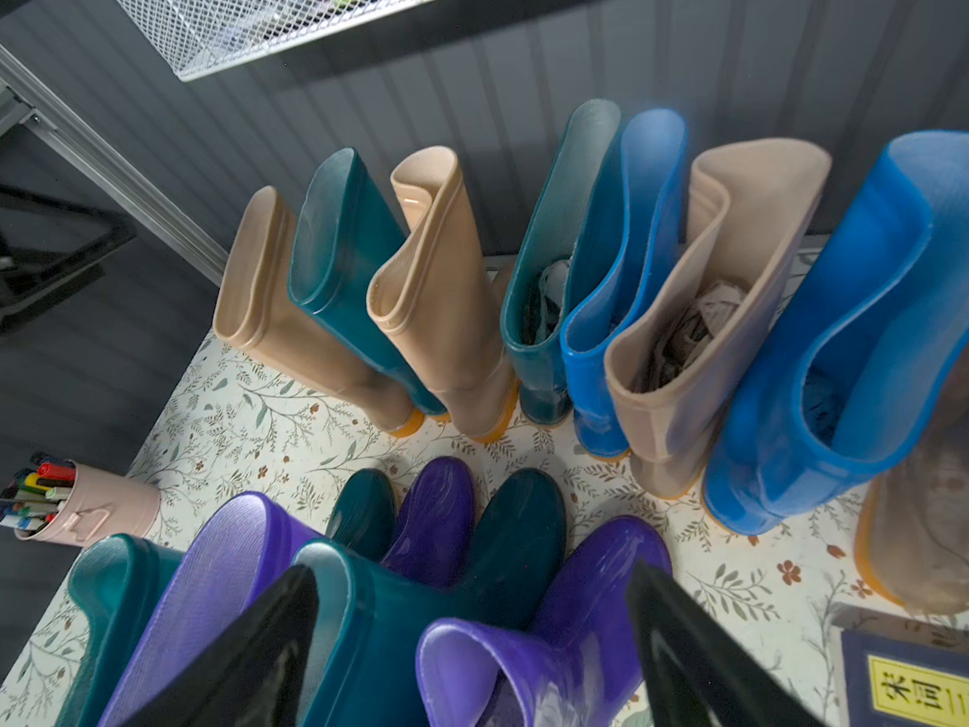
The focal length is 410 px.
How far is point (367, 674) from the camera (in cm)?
17.1
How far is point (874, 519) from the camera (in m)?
0.31
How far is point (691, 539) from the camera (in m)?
0.37
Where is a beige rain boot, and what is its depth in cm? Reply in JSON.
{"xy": [433, 306], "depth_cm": 29.1}
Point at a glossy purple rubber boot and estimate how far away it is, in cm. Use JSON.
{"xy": [530, 680], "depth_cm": 14.9}
